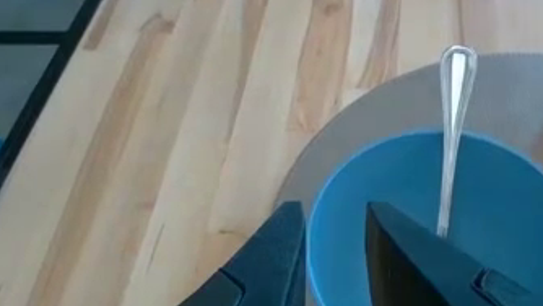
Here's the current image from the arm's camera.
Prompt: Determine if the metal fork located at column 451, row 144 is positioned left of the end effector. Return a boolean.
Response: False

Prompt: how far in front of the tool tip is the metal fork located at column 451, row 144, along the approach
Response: 8.0 inches

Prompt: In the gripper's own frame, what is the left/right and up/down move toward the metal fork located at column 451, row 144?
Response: Right by 3.3 inches; down by 2.3 inches

